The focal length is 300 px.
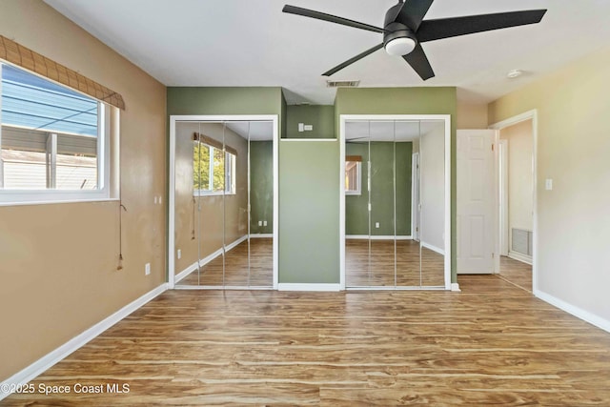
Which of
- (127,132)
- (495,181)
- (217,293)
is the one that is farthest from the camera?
(495,181)

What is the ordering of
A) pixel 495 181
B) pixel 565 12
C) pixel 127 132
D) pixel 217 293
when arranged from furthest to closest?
pixel 495 181 > pixel 217 293 > pixel 127 132 > pixel 565 12

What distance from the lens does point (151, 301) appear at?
11.1 ft

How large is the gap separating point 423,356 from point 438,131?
2.68 metres

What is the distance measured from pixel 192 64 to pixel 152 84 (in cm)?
72

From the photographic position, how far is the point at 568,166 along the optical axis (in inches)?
122

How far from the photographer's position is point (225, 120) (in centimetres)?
376

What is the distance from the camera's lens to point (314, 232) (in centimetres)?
378

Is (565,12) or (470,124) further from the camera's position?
(470,124)

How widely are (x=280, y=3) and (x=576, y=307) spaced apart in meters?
3.89

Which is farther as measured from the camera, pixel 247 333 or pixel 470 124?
pixel 470 124

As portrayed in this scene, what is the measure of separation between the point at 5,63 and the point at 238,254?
2774 millimetres

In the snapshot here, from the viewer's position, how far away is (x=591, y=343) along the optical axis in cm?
244

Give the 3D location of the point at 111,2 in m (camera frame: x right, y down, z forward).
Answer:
(-1.34, -1.39, 2.05)

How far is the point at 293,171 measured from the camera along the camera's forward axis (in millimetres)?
3770

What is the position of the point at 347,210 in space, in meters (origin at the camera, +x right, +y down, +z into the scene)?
(0.55, 0.09, 3.84)

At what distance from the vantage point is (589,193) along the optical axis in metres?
2.86

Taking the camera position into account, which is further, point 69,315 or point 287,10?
point 69,315

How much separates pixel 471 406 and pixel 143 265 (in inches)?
127

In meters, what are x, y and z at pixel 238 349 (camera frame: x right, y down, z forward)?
(-0.52, 1.15, 2.34)

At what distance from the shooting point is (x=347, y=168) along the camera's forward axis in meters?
3.79

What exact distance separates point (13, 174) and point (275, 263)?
258 cm

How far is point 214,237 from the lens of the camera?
13.0 ft
